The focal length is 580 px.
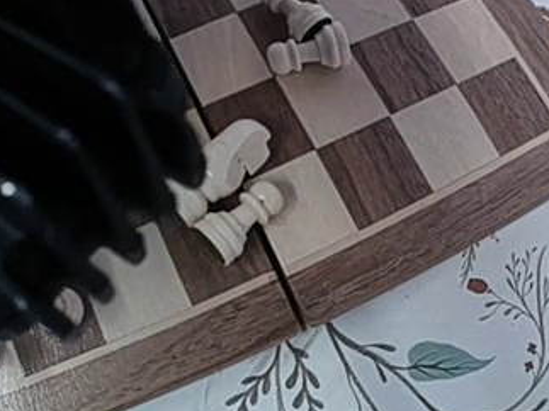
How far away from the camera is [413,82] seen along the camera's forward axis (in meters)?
0.20

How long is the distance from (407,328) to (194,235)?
84 millimetres

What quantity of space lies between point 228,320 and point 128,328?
1.24 inches

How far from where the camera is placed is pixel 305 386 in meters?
0.20

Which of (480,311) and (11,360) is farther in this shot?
(480,311)

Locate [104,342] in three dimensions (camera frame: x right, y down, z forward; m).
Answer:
(-0.052, 0.043, 0.173)

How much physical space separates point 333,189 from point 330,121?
0.079 feet

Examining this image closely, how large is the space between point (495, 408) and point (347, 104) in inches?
4.83

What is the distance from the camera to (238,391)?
19.5 centimetres

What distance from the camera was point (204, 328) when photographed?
17.5 centimetres

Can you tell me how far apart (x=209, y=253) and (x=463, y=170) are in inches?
3.54

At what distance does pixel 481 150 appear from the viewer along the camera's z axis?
0.639 feet

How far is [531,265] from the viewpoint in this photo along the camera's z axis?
21.0cm

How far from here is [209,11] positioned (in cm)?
20.6

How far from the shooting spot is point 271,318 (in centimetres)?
17.7

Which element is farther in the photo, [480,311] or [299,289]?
[480,311]

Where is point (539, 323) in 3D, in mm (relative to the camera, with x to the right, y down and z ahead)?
(102, 45, 204)

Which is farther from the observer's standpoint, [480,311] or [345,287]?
[480,311]

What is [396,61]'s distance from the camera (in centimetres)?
20.3

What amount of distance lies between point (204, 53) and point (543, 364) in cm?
17.1

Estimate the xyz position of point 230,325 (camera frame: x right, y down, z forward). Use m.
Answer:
(-0.013, 0.037, 0.176)
